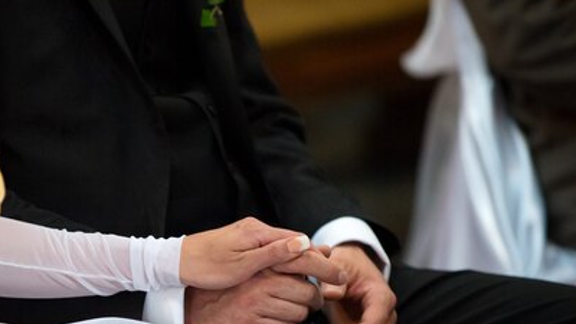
In this picture, how far from the camera is the shirt cuff near <353, 236>? Use cm.
Answer: 233
